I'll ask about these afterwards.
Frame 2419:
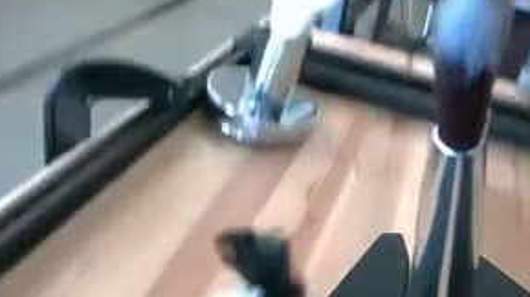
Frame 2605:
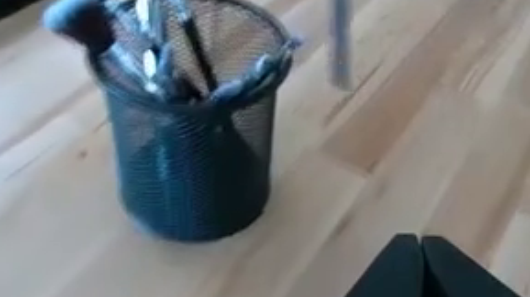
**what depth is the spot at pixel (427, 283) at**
8.3 centimeters

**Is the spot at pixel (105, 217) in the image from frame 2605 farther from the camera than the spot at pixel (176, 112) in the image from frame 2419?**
nope

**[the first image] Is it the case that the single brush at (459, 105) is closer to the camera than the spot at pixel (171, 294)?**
yep

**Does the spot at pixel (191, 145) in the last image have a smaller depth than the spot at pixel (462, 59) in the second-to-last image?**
nope

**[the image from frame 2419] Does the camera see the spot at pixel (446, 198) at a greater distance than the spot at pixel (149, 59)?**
nope

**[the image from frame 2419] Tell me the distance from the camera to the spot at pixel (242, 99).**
48.9 centimeters

